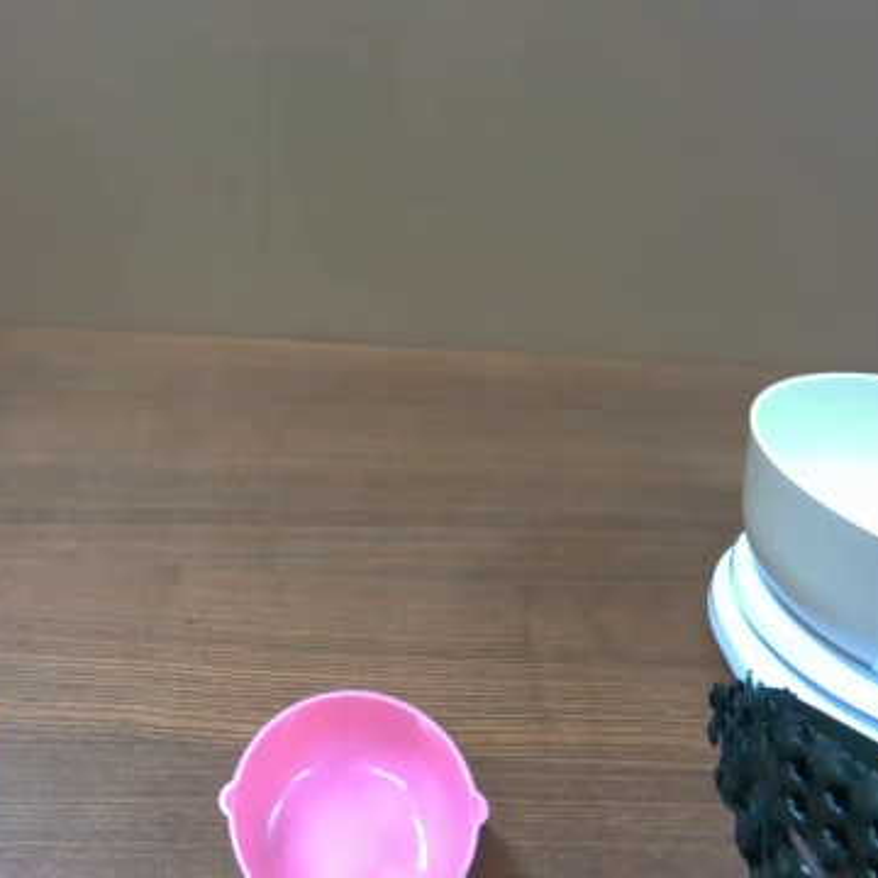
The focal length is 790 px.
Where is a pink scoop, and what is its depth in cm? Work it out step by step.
Location: (354, 803)
Endpoints: (230, 784), (471, 784)
Size in the image = 471 − 230 = 241 px
Actual size ≈ 7.6 cm
Distance = focal length × actual size ÷ size in the image = 790 × 7.6 ÷ 241 = 24.9 cm
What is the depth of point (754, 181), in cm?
56.2
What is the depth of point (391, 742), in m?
0.264
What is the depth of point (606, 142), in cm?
55.0
